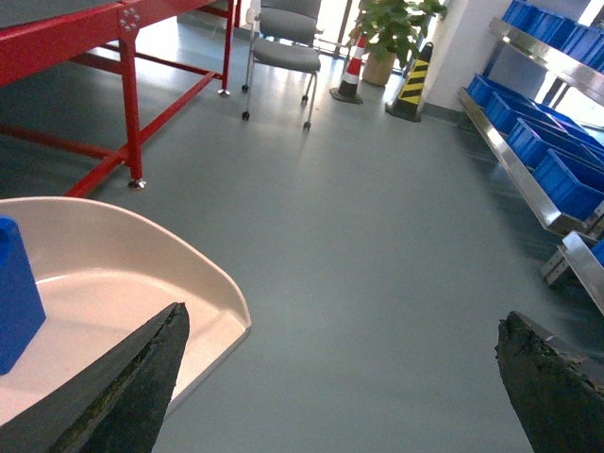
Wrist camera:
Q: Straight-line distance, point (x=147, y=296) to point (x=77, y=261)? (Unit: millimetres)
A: Approximately 57 millimetres
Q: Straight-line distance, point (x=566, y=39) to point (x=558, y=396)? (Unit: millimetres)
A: Approximately 2920 millimetres
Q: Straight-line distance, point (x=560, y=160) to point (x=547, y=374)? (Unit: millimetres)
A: Approximately 2357 millimetres
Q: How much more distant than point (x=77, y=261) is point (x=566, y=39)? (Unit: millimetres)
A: Approximately 1986 millimetres
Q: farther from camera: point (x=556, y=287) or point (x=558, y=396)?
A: Point (x=556, y=287)
